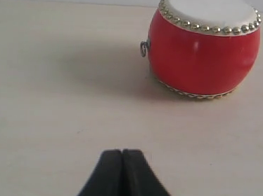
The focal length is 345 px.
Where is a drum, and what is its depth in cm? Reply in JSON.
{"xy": [203, 43], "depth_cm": 38.3}
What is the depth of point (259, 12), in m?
0.691
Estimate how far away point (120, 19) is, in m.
0.616
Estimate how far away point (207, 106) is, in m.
0.429
